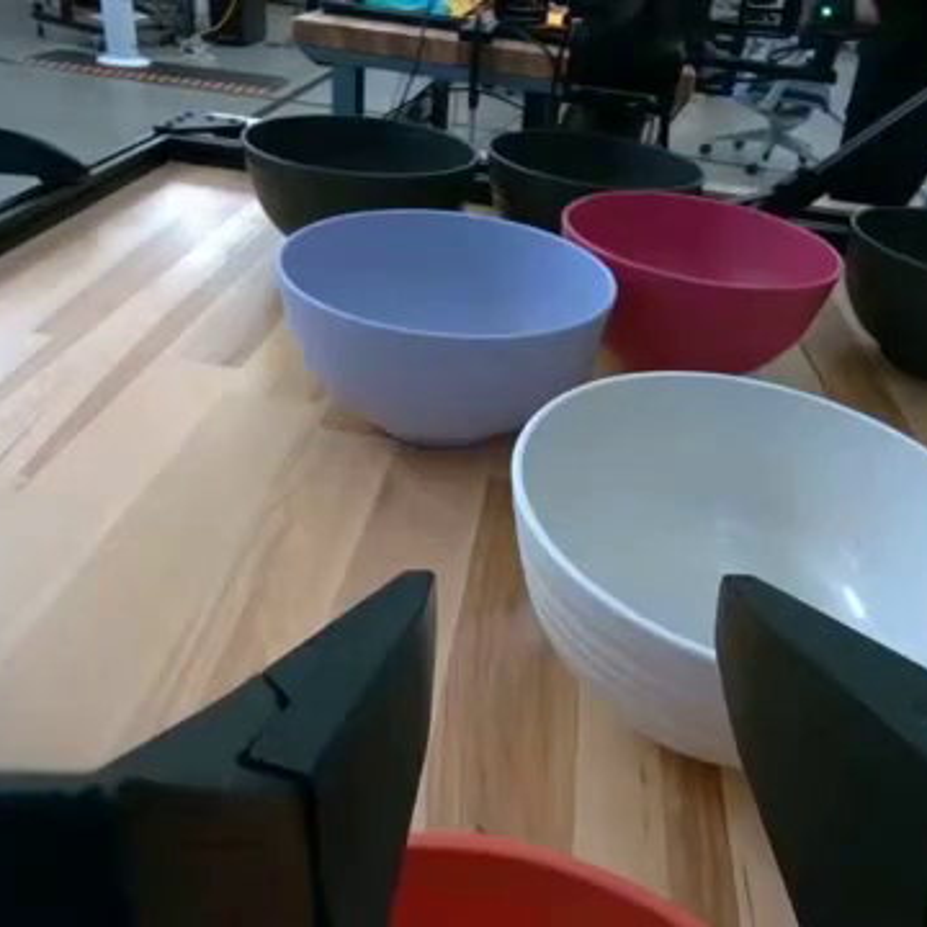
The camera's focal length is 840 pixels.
1. Which half of the frame is the better place to drop a tool that must not touch the part of the white bowl near 696,477, right or left?
Left.
2. In a selfie-style mirrored version of this photo, is the white bowl near 696,477 on the right side?
No.
